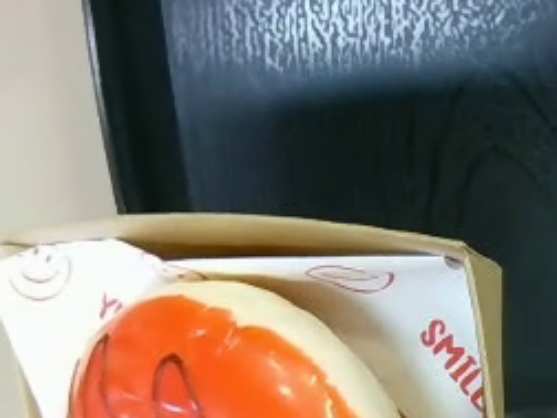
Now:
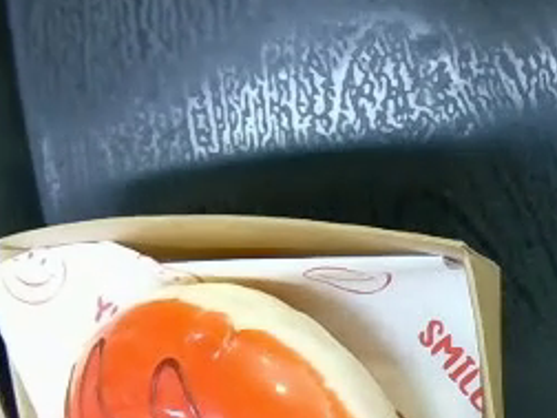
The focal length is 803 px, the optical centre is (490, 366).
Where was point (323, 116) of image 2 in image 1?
out of view
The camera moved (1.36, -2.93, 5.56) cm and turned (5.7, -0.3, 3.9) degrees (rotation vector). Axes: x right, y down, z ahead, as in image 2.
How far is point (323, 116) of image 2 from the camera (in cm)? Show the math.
Same point in image 1: out of view, so can't triangulate
Depth by eye ~ 20.5 cm
